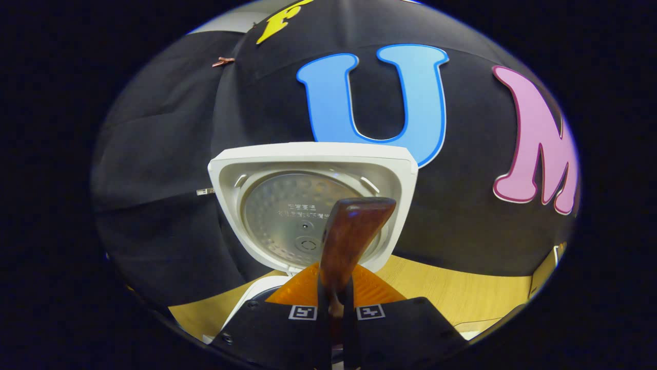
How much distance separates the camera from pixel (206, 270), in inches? 25.3 inches
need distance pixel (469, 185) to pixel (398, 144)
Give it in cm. 16.5 centimeters
